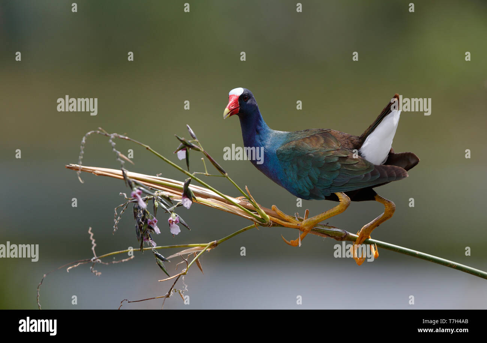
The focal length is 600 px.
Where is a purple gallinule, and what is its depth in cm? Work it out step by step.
Location: (325, 164)
Opposite edges: (223, 117), (402, 178)
Apparent span = sqrt((402 - 223)**2 + (178 - 117)**2) = 189 px
True span ~ 25.5 cm
Depth = focal length * true span / apparent span = 600 * 25.5 / 189 = 81.0 cm
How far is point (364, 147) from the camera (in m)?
0.805
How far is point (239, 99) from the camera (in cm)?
79.3
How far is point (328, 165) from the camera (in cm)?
79.2
